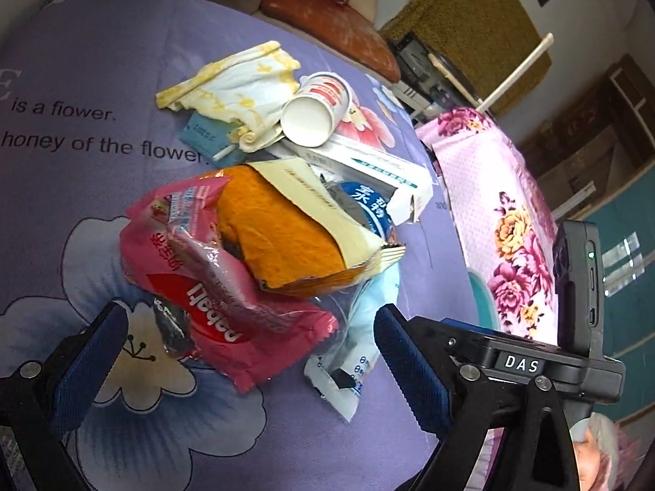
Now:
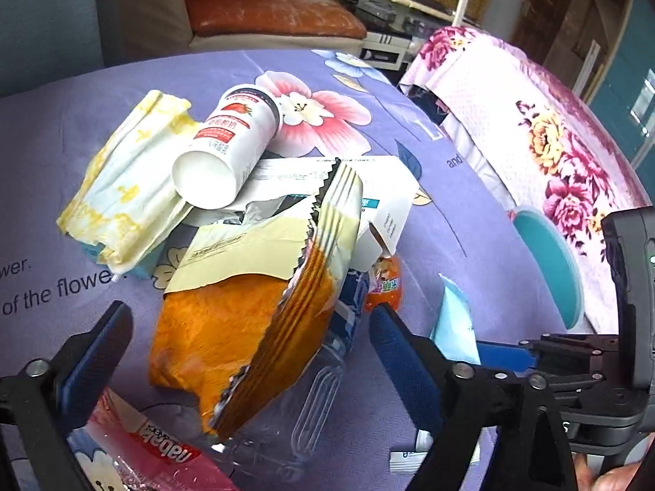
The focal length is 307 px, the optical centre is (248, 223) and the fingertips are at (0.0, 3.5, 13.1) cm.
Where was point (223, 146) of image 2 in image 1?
[331, 107]
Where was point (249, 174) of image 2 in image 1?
[328, 135]
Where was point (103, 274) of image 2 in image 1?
[189, 154]
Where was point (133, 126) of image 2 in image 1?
[252, 58]
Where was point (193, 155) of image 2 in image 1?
[310, 101]
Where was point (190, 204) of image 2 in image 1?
[283, 133]
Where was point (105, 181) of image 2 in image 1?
[227, 84]
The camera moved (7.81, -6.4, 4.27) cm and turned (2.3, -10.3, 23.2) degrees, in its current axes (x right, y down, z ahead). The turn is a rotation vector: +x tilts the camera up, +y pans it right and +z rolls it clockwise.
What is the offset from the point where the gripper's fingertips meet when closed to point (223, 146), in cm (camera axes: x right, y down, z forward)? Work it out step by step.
Match in image 1: (331, 107)
Lens distortion: small
With the camera's turn undone = (331, 107) rotated by (-2.3, 10.3, -23.2) degrees = (337, 80)
Shift in x = 337 - 223 = 114 px
Pixels from centre = 337 - 248 = 89 px
Depth = (focal length · move right - pixels from centre · move ahead) / shift = (307 · 7.81 - 89 · 4.27) / 114 = (2397.67 - 380.03) / 114 = 2017.64 / 114 = 17.7 cm
Right of the camera = (x - centre x) · depth / focal length = (223 - 248) · 17.7 / 307 = -1.4 cm
Down from the camera = (y - centre y) · depth / focal length = (146 - 223) · 17.7 / 307 = -4.4 cm
Offset = (right, down, depth) - fingertips = (-1.4, -4.4, 17.7) - (0.0, 3.5, 13.1) = (-1.4, -7.9, 4.6) cm
Would closing now pinch that exact spot? no
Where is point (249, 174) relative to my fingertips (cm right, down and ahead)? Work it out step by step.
Match in image 1: (328, 135)
Lens distortion: small
With the camera's turn undone = (328, 135) rotated by (-2.3, 10.3, -23.2) degrees = (346, 107)
Shift in x = 346 - 249 = 97 px
Pixels from centre = 346 - 248 = 98 px
Depth = (focal length · move right - pixels from centre · move ahead) / shift = (307 · 7.81 - 98 · 4.27) / 97 = (2397.67 - 418.46) / 97 = 1979.21 / 97 = 20.4 cm
Right of the camera = (x - centre x) · depth / focal length = (249 - 248) · 20.4 / 307 = 0.1 cm
Down from the camera = (y - centre y) · depth / focal length = (174 - 223) · 20.4 / 307 = -3.3 cm
Offset = (right, down, depth) - fingertips = (0.1, -3.3, 20.4) - (0.0, 3.5, 13.1) = (0.1, -6.8, 7.3) cm
Would closing now pinch that exact spot? no
